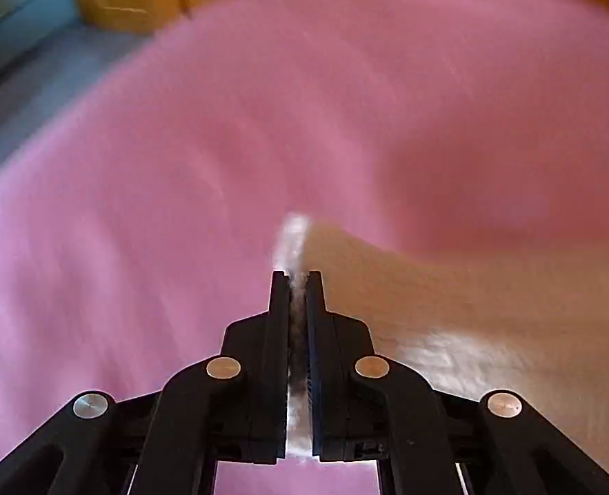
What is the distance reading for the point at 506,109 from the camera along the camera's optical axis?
7.87 inches

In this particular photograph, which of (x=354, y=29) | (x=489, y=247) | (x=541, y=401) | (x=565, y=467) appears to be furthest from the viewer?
(x=354, y=29)

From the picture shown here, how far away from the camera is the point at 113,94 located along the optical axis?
0.828 feet

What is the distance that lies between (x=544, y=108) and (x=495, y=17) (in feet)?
0.306

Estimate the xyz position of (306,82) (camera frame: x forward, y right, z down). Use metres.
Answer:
(0.231, 0.001, -0.094)

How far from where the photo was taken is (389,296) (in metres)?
0.149

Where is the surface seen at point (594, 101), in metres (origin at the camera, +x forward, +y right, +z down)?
(0.188, 0.166, -0.075)

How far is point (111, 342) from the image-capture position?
0.160 metres

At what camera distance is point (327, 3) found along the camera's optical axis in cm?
27.6

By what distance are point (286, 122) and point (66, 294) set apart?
14.1 cm

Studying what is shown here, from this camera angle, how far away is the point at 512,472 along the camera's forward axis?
0.055 m

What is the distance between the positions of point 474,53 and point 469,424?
8.91 inches

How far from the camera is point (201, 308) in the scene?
164 mm

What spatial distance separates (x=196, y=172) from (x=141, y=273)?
5.8cm

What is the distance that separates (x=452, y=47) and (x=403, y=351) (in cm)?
19.1

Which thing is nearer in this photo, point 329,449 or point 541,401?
point 329,449

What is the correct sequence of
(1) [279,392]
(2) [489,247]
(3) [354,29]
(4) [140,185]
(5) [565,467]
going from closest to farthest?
(5) [565,467] → (1) [279,392] → (2) [489,247] → (4) [140,185] → (3) [354,29]

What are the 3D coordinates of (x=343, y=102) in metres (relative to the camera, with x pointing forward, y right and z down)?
(0.218, 0.021, -0.077)

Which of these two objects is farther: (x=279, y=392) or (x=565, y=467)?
(x=279, y=392)

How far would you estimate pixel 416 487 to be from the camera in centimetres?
5.4

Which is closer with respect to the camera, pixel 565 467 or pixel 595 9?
pixel 565 467

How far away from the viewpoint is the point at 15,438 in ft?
0.451

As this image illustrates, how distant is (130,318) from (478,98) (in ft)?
0.668
